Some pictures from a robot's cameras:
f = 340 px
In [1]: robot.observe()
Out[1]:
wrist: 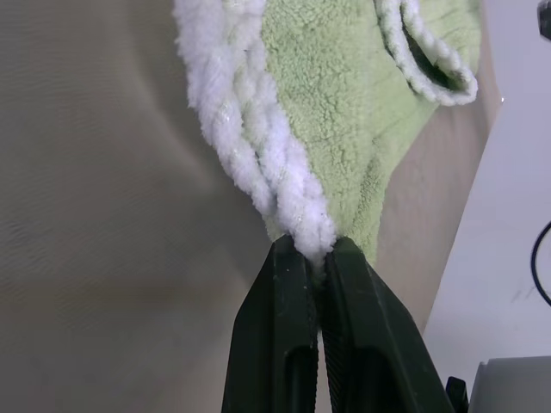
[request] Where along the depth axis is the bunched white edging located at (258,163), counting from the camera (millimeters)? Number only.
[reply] 81
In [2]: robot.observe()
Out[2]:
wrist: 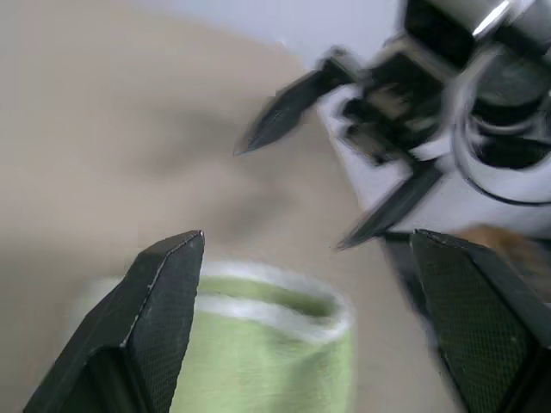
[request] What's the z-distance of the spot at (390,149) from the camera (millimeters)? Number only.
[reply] 194
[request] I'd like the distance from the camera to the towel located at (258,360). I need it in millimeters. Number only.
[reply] 193
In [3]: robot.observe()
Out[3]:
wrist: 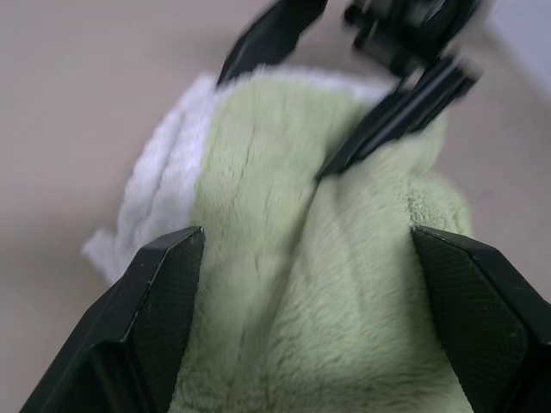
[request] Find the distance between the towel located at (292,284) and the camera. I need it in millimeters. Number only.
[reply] 80
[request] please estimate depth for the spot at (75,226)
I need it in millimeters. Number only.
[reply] 125
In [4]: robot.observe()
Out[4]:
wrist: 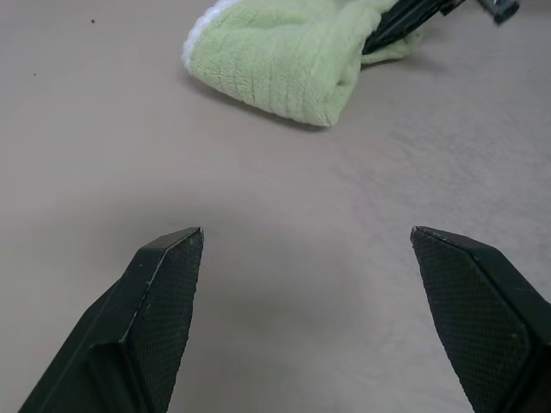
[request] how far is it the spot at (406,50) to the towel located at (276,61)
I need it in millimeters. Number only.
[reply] 104
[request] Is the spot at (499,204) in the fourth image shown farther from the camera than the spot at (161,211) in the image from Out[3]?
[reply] yes
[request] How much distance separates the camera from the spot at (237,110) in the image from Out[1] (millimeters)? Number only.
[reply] 80
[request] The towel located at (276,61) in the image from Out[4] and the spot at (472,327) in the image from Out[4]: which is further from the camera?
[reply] towel located at (276,61) in the image from Out[4]
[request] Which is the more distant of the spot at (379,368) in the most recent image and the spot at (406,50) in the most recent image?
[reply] spot at (406,50) in the most recent image
